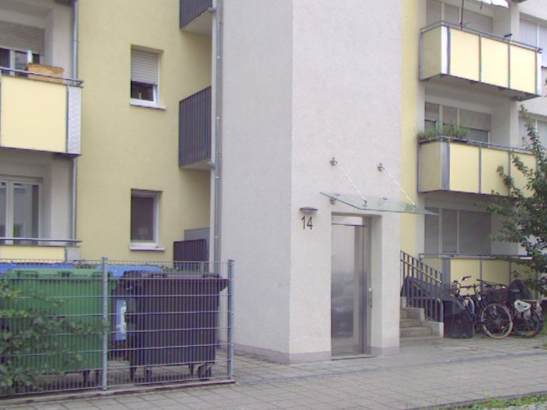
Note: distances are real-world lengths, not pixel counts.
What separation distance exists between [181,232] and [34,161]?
10.3 feet

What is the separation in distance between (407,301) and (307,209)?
15.1ft

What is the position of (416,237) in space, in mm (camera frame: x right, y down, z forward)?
(3675, 830, 17508)

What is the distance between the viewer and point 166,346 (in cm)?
788

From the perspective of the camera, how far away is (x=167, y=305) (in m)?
8.08

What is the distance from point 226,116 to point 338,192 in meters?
2.54

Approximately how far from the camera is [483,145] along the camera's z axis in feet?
59.1

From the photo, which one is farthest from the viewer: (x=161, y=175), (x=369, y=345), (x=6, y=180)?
(x=161, y=175)

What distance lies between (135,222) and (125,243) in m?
0.60

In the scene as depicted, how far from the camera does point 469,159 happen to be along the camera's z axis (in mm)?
17634

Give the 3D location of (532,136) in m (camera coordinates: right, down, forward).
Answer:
(6.34, -1.59, 17.06)

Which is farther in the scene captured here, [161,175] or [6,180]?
[161,175]

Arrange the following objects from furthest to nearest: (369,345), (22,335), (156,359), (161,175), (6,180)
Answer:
(161,175), (6,180), (369,345), (156,359), (22,335)

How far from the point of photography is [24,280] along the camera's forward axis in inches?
282

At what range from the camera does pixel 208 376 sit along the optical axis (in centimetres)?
845

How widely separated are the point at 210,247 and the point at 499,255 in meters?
8.64

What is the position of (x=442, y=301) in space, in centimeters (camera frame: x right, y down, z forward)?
(349, 193, 1398)

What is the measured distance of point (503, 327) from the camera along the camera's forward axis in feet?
44.8

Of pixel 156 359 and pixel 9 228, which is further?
pixel 9 228

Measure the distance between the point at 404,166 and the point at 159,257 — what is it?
7.26 meters

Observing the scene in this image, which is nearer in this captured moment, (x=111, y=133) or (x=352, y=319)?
(x=352, y=319)

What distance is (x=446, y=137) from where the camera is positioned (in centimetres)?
1911

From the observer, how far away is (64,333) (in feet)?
24.1
